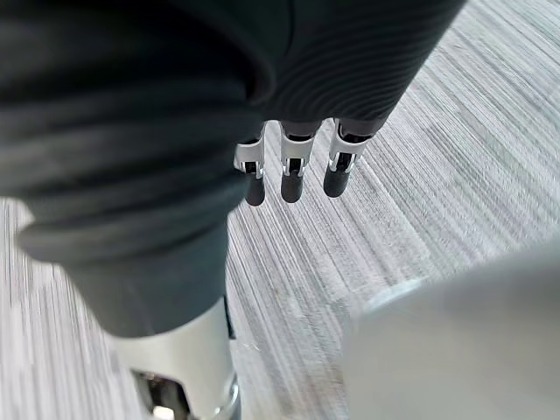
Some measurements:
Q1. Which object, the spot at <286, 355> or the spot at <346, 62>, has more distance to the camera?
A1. The spot at <286, 355>.

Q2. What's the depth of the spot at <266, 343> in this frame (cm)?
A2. 54.7 centimetres.

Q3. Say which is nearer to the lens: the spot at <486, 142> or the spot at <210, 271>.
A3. The spot at <210, 271>.

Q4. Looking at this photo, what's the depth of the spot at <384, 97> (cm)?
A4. 8.2 centimetres.

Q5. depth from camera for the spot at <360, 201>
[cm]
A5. 54.7 centimetres.

